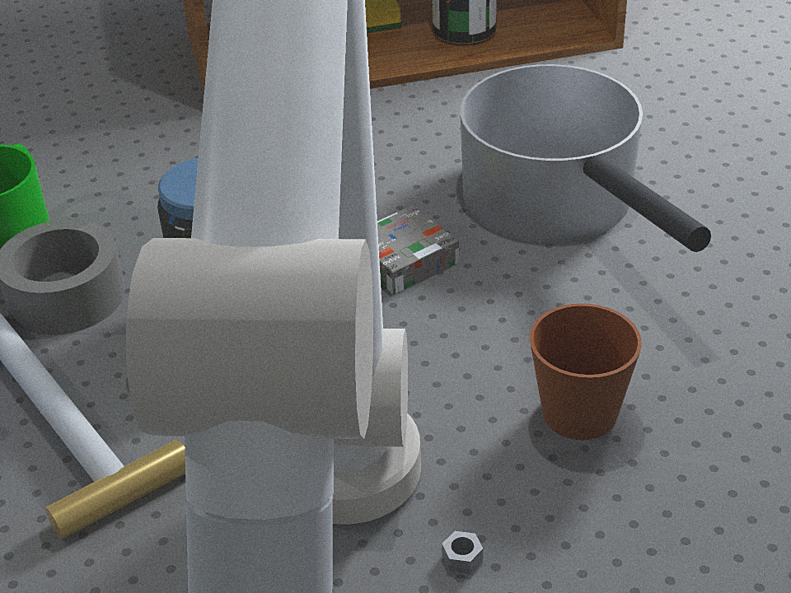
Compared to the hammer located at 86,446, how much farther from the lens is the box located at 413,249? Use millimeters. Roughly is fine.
~172 millimetres.

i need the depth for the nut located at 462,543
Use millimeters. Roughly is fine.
~933 millimetres.

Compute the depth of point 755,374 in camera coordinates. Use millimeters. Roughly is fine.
~1065 millimetres.

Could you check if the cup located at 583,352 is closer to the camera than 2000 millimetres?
Yes.

